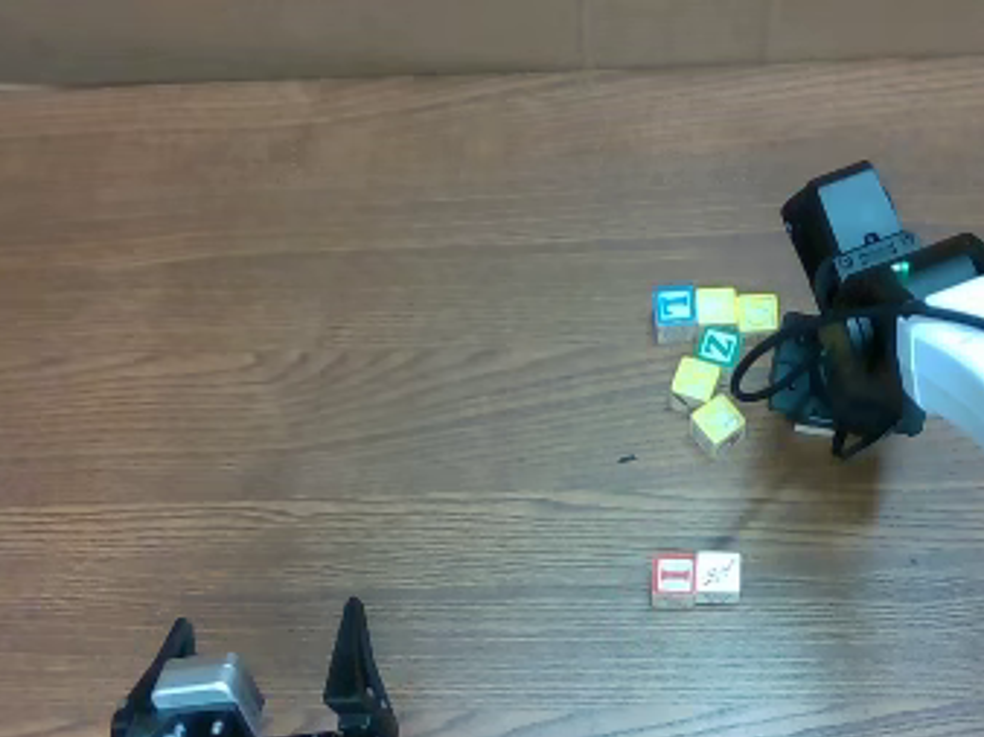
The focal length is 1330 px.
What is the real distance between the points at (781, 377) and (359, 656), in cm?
32.3
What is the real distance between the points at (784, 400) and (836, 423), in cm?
3.8
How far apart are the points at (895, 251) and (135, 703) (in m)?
0.488
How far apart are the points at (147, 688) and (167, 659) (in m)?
0.022
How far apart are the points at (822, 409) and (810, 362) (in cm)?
3.1
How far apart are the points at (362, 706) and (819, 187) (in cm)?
38.0
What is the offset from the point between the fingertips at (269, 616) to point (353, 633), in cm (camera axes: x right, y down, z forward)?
5.1, 0.9, -1.2
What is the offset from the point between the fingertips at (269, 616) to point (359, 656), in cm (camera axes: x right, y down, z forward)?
5.5, 2.2, -1.4
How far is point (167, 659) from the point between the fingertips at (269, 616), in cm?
6.1
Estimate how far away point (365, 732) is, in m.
0.723
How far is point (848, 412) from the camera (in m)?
0.846
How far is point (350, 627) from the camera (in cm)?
74.7
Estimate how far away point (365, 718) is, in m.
0.716
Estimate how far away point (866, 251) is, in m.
0.742
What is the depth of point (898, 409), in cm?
86.0
